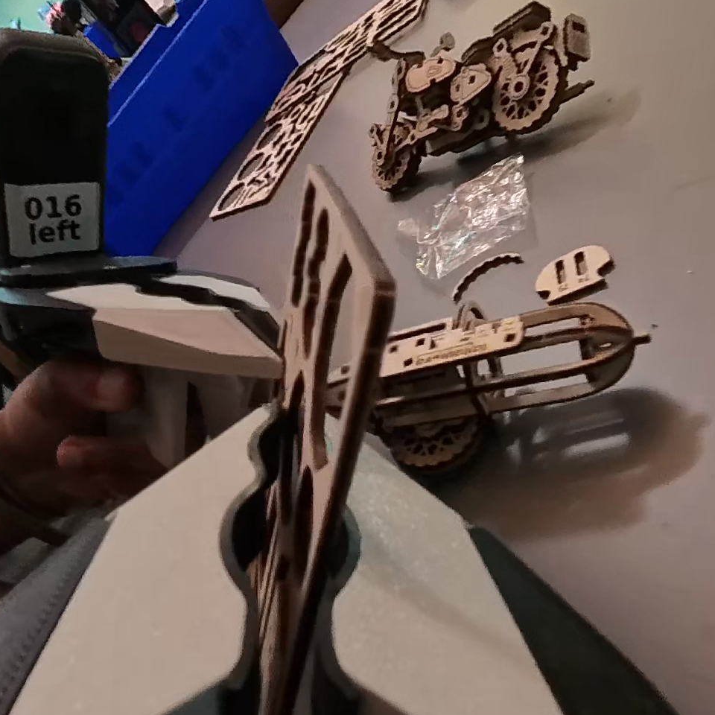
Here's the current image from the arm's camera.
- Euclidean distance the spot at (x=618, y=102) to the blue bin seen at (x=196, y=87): 43.1 centimetres.
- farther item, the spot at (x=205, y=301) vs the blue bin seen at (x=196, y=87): The blue bin seen at (x=196, y=87).
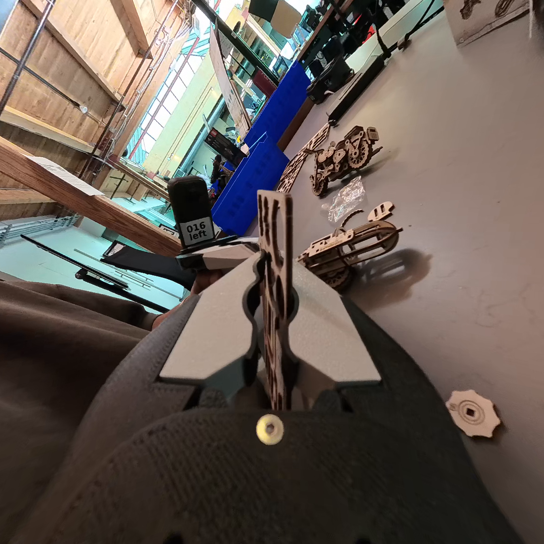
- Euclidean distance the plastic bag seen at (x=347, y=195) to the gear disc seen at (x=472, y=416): 25.6 centimetres.
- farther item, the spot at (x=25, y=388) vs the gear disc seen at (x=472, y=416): The spot at (x=25, y=388).
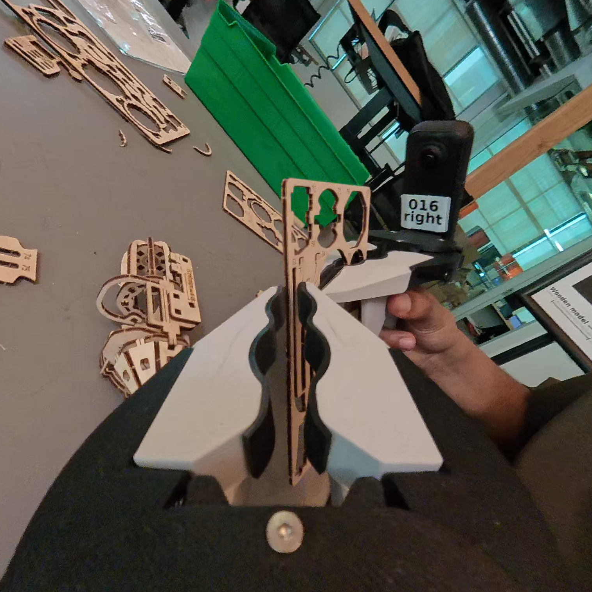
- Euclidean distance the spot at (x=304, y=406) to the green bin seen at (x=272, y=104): 41.3 centimetres.
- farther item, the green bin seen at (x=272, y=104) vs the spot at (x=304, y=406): The green bin seen at (x=272, y=104).
